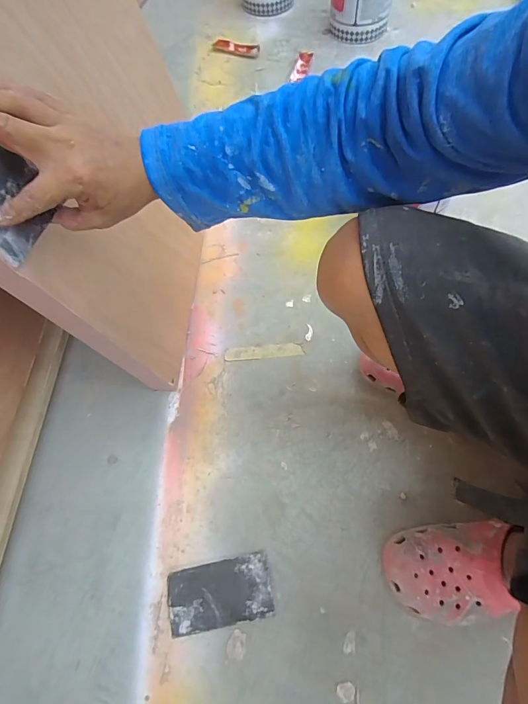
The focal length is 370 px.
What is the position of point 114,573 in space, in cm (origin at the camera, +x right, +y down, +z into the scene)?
(-21.4, 31.8, 53.5)

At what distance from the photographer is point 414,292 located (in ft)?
0.930

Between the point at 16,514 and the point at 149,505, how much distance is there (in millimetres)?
196

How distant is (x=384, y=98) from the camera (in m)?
0.275

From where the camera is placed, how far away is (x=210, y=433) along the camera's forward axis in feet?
1.986

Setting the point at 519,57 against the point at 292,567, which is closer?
the point at 519,57

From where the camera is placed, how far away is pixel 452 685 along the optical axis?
1.467 ft

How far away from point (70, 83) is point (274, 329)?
1.431 ft

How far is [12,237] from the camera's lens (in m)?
0.330

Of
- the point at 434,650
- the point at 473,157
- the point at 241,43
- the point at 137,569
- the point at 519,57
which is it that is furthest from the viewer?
the point at 241,43

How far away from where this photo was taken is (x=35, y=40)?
1.232 feet

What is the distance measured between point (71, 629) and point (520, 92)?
2.397ft

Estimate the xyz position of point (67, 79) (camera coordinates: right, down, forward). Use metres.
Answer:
(-0.216, -0.300, 0.410)

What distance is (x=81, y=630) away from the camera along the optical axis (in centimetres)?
51.1

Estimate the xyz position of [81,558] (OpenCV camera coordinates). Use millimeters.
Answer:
(-266, 302, 545)

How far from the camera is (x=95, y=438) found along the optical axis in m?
0.613

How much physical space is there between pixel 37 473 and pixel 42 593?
168mm

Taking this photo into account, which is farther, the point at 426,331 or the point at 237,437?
the point at 237,437

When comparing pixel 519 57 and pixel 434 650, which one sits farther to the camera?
pixel 434 650

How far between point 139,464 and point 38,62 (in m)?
0.520

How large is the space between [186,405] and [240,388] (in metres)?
0.095

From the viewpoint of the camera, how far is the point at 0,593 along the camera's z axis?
0.531 m

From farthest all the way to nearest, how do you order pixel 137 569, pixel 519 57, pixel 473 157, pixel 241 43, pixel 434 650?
pixel 241 43
pixel 137 569
pixel 434 650
pixel 473 157
pixel 519 57
